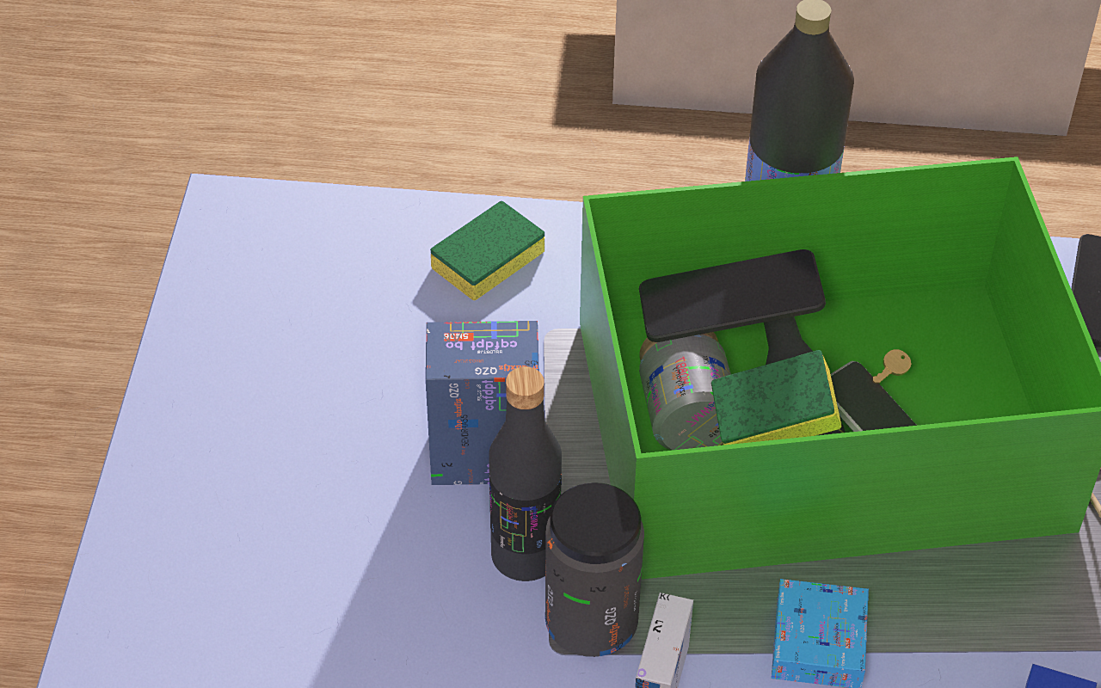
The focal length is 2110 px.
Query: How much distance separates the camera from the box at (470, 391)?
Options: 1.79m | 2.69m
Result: 1.79m
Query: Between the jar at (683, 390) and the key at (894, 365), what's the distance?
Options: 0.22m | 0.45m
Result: 0.22m
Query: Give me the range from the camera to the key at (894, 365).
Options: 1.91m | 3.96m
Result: 1.91m
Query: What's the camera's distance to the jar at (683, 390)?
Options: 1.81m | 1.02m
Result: 1.81m
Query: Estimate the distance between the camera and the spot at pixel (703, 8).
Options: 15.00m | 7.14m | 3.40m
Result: 3.40m
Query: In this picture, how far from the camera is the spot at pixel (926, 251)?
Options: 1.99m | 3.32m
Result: 1.99m
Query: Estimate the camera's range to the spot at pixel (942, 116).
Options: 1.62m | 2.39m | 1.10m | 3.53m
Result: 3.53m
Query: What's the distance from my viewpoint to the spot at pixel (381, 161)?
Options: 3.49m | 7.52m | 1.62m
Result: 3.49m
